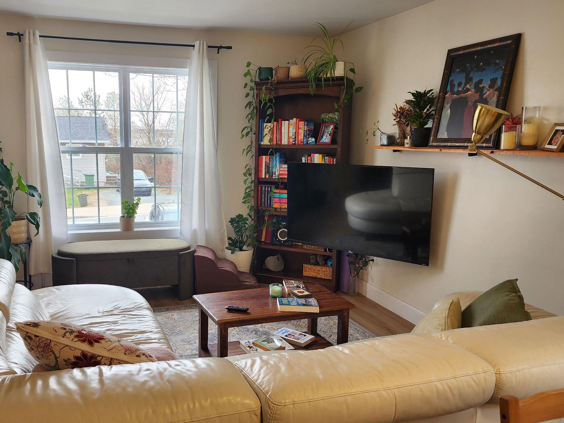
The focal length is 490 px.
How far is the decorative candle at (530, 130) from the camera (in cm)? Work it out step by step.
Endpoints: (531, 106), (527, 148)
Actual span ~ 23.8 cm
Apparent span = sqrt((531 - 527)**2 + (148 - 106)**2) = 42 px
Depth = focal length * actual span / apparent span = 490 * 23.8 / 42 = 277.7 cm
